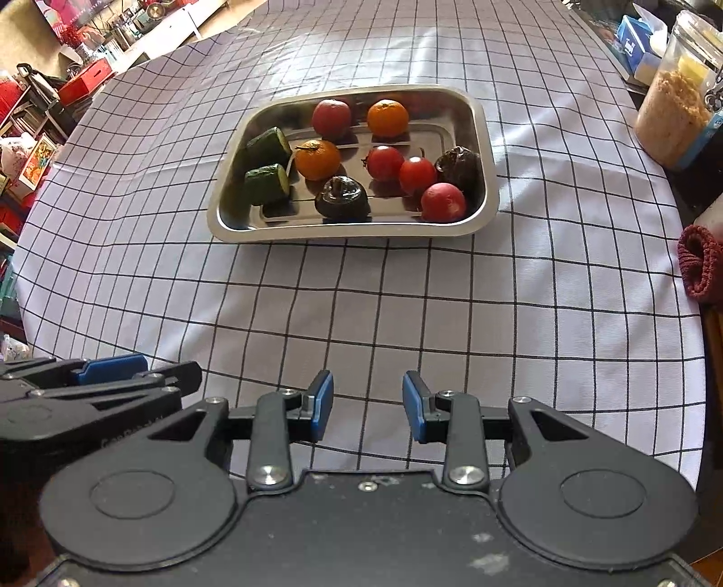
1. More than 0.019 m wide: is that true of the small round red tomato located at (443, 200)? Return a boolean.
True
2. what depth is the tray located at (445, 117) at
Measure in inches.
12.2 in
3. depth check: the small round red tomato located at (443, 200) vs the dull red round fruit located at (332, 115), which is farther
The dull red round fruit
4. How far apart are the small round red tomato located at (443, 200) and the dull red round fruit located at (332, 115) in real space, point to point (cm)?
15.3 cm
